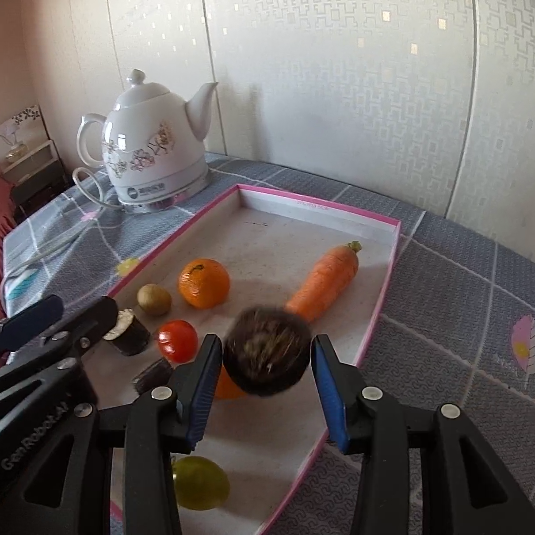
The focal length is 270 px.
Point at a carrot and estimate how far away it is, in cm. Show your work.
Pixel: (334, 270)
Edge pixels: (312, 268), (342, 291)
Span in pixels = sqrt((342 - 312)**2 + (291 - 268)**2) = 38 px
Real span ~ 2.8 cm
Depth = focal length * real span / span in pixels = 270 * 2.8 / 38 = 19.9 cm
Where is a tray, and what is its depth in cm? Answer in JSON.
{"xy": [268, 236], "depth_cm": 27.3}
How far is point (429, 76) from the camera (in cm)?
19.6
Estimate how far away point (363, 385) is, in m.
0.082
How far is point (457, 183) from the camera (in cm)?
25.1
